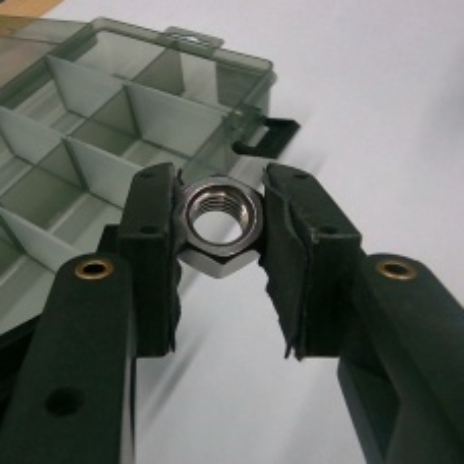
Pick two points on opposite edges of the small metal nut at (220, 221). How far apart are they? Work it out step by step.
Real size: about 2.2 cm
Edges: (220, 176), (220, 277)
Size in the image = 277 - 176 = 101 px
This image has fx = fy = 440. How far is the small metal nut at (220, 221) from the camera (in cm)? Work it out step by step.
Depth = focal length * real size / size in the image = 440 * 2.2 / 101 = 9.6 cm
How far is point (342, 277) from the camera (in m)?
0.078
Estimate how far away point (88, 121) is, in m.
0.224
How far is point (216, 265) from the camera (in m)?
0.094
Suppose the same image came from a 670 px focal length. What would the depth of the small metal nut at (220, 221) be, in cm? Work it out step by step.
Depth = focal length * real size / size in the image = 670 * 2.2 / 101 = 14.6 cm
